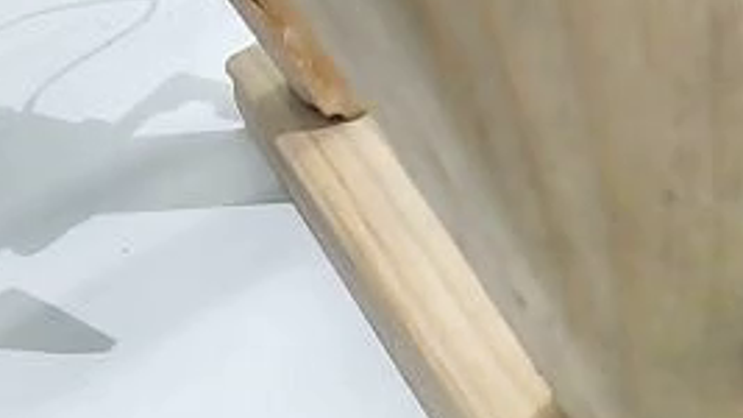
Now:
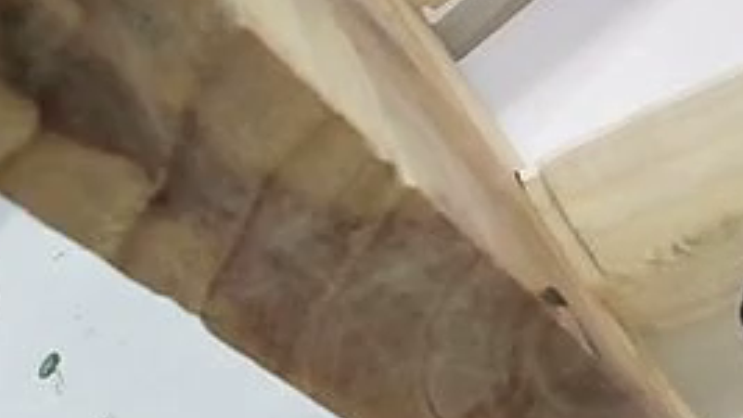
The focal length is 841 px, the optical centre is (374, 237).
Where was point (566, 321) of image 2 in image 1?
moved
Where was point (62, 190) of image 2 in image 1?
moved
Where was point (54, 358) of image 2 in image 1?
out of view
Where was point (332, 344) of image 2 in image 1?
moved
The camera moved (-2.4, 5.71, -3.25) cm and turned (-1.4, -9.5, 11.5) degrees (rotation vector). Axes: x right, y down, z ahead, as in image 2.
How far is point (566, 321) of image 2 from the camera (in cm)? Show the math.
In image 1: it moved, so can't triangulate
Estimated depth ≈ 8.7 cm
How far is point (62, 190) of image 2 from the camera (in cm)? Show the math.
In image 1: it moved, so can't triangulate
Estimated depth ≈ 7.0 cm
